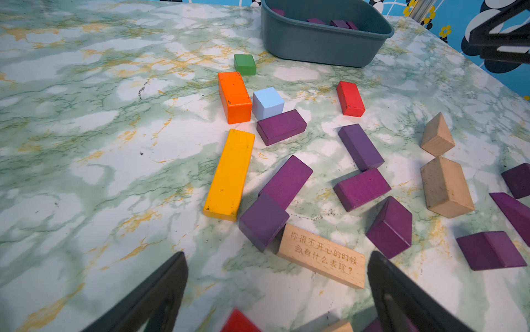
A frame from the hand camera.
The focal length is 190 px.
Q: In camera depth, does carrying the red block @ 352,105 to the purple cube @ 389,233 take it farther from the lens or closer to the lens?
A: closer
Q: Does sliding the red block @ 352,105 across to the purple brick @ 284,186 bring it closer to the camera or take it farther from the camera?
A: closer
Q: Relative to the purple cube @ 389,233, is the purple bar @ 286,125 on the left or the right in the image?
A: left
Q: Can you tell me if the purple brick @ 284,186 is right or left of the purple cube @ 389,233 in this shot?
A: left
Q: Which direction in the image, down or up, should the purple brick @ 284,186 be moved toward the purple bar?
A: up
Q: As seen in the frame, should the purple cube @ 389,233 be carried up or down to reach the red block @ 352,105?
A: up
